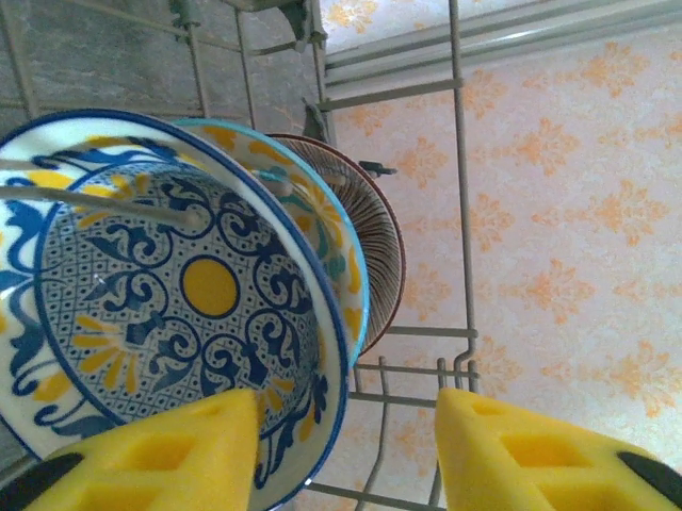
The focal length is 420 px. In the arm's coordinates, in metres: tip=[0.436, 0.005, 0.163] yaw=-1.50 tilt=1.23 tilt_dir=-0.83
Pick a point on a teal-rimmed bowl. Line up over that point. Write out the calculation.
Teal-rimmed bowl: pixel (346, 261)
Where the gripper would land: (52, 380)
Offset right in the image ≈ 0.038 m
Offset up in the image ≈ 0.039 m
Image right, in the arm's axes = (cos(yaw), sin(yaw)) = (cos(-1.50), sin(-1.50)) = (0.071, -0.997)
Image up, in the arm's axes = (-sin(yaw), cos(yaw)) = (0.997, 0.071)
Move = offset right × image right + offset up × image up = 0.038 × (0.071, -0.997) + 0.039 × (0.997, 0.071) = (0.042, -0.035) m
New position = tip + move = (0.436, 0.005) + (0.042, -0.035) = (0.478, -0.030) m
Distance to move = √(0.042² + (-0.035)²) = 0.055 m
Already lined up (within 0.02 m)? 0.055 ≥ 0.02, so no
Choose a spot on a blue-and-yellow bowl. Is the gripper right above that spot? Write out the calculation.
Blue-and-yellow bowl: pixel (182, 289)
Where the gripper would land: (52, 380)
Offset right in the image ≈ 0.026 m
Offset up in the image ≈ 0.031 m
Image right, in the arm's axes = (cos(yaw), sin(yaw)) = (cos(-1.50), sin(-1.50)) = (0.071, -0.997)
Image up, in the arm's axes = (-sin(yaw), cos(yaw)) = (0.997, 0.071)
Move = offset right × image right + offset up × image up = 0.026 × (0.071, -0.997) + 0.031 × (0.997, 0.071) = (0.033, -0.024) m
New position = tip + move = (0.436, 0.005) + (0.033, -0.024) = (0.469, -0.019) m
Distance to move = √(0.033² + (-0.024)²) = 0.041 m
Lined up (within 0.02 m)? 0.041 ≥ 0.02, so no
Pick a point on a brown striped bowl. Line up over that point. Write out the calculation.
Brown striped bowl: pixel (383, 228)
Where the gripper would land: (52, 380)
Offset right in the image ≈ 0.075 m
Offset up in the image ≈ 0.059 m
Image right, in the arm's axes = (cos(yaw), sin(yaw)) = (cos(-1.50), sin(-1.50)) = (0.071, -0.997)
Image up, in the arm's axes = (-sin(yaw), cos(yaw)) = (0.997, 0.071)
Move = offset right × image right + offset up × image up = 0.075 × (0.071, -0.997) + 0.059 × (0.997, 0.071) = (0.064, -0.071) m
New position = tip + move = (0.436, 0.005) + (0.064, -0.071) = (0.500, -0.066) m
Distance to move = √(0.064² + (-0.071)²) = 0.096 m
Already lined up (within 0.02 m)? 0.096 ≥ 0.02, so no
